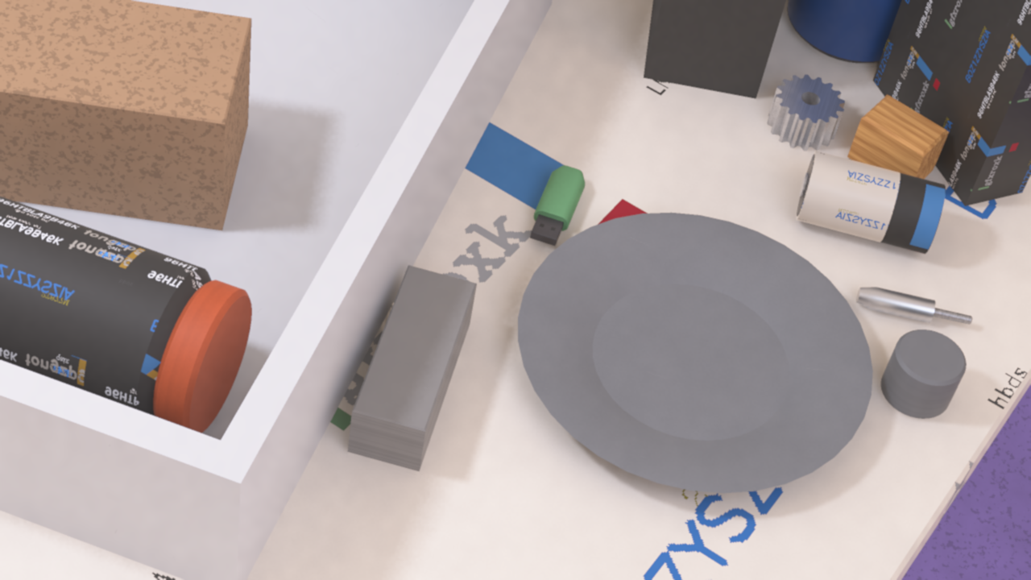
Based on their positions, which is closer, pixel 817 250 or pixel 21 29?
pixel 21 29

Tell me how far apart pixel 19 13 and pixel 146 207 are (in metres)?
0.10

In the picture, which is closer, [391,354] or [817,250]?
[391,354]

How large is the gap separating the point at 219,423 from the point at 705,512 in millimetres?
198

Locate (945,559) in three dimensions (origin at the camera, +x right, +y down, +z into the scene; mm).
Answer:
(384, 241, 1712)

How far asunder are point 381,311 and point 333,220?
6.3cm

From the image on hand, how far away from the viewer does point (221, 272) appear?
818 millimetres

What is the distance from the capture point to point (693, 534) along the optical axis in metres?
0.76

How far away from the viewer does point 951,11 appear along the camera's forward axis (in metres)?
0.88

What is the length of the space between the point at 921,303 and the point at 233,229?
0.30 meters

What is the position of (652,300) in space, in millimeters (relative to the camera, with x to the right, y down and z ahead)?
(60, 5, 838)

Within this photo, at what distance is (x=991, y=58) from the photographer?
864 mm

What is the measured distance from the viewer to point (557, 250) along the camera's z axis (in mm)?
836

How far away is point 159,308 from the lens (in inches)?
28.22

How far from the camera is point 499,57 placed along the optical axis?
2.866ft

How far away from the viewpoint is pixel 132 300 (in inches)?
28.26

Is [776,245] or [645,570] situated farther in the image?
[776,245]
